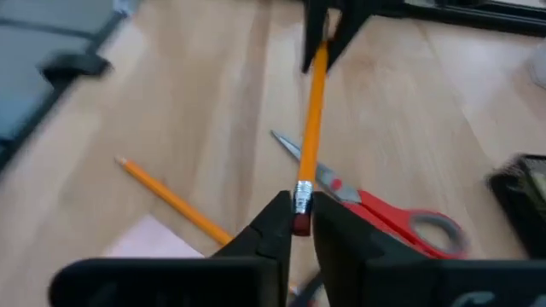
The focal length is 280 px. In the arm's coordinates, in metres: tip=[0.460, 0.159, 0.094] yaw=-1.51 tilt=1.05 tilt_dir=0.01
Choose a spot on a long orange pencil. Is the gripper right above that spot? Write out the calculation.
Long orange pencil: at (311, 136)
Going straight down, the gripper lands at: (300, 201)
Offset right in the image ≈ 0.006 m
Offset up in the image ≈ 0.032 m
Image right, in the arm's axes = (cos(yaw), sin(yaw)) = (cos(-1.51), sin(-1.51)) = (0.061, -0.998)
Image up, in the arm's axes = (-sin(yaw), cos(yaw)) = (0.998, 0.061)
Move = offset right × image right + offset up × image up = 0.006 × (0.061, -0.998) + 0.032 × (0.998, 0.061) = (0.032, -0.004) m
Goal = tip + move = (0.460, 0.159) + (0.032, -0.004) = (0.492, 0.155) m
Distance to move = √(0.032² + (-0.004)²) = 0.032 m
Lined up (within 0.02 m)? 0.032 ≥ 0.02, so no
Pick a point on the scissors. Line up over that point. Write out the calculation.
Scissors: at (395, 221)
Going straight down, the gripper lands at: (300, 201)
Offset right in the image ≈ 0.091 m
Offset up in the image ≈ 0.041 m, after correcting for the viewing angle (in raw pixels, the point is below the landing spot)
Image right, in the arm's axes = (cos(yaw), sin(yaw)) = (cos(-1.51), sin(-1.51)) = (0.061, -0.998)
Image up, in the arm's axes = (-sin(yaw), cos(yaw)) = (0.998, 0.061)
Move = offset right × image right + offset up × image up = 0.091 × (0.061, -0.998) + 0.041 × (0.998, 0.061) = (0.046, -0.088) m
Goal = tip + move = (0.460, 0.159) + (0.046, -0.088) = (0.506, 0.071) m
Distance to move = √(0.046² + (-0.088)²) = 0.099 m
Lined up before moving (within 0.02 m)? 0.099 ≥ 0.02, so no
